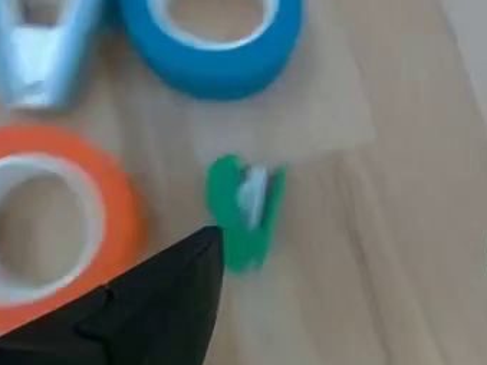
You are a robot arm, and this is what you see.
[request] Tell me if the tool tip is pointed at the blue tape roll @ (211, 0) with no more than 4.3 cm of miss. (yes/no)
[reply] No
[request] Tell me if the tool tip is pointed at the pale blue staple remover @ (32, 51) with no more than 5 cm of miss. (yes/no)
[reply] No
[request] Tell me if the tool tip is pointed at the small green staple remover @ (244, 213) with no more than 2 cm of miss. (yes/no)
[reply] No
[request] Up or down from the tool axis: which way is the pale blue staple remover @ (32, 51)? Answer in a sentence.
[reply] In gripper coordinates, the vertical direction toward the pale blue staple remover @ (32, 51) is up.
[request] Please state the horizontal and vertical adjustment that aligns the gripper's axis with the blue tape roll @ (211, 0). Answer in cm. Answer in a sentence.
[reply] In the gripper's own frame, pointing the fingers straight at the blue tape roll @ (211, 0) calls for a shift of 4.8 cm to the left and 5.2 cm up.
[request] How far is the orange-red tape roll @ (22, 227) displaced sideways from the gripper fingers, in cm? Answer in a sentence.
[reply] I need to move sideways to line up with the orange-red tape roll @ (22, 227), and the move is 10.5 cm to the left.
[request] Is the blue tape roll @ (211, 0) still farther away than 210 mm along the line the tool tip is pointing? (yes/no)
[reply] No
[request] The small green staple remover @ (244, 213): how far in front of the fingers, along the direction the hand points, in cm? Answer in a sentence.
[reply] The approach depth from the fingertips to the small green staple remover @ (244, 213) is about 3.7 cm.
